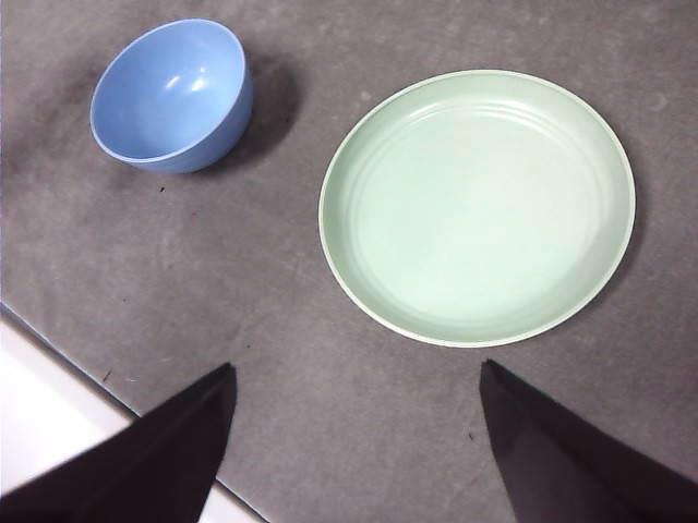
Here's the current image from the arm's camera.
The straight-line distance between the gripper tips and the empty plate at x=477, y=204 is 24.8 centimetres.
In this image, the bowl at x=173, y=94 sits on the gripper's left.
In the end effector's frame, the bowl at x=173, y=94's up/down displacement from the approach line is 5.0 centimetres up.
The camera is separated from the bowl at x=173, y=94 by 45.1 centimetres.
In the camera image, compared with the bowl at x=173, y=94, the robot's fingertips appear lower.
